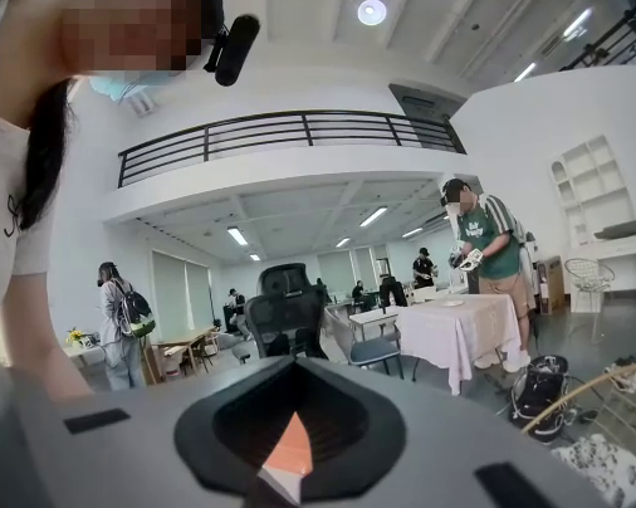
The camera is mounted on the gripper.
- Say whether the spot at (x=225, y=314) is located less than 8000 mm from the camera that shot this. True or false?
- True.
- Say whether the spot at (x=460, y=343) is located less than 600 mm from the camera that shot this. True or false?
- False.
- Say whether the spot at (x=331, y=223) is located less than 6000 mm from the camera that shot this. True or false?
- True.
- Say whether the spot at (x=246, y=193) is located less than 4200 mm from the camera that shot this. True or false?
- True.
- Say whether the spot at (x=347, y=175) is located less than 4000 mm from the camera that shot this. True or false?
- True.
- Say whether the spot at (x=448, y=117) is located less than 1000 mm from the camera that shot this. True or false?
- False.
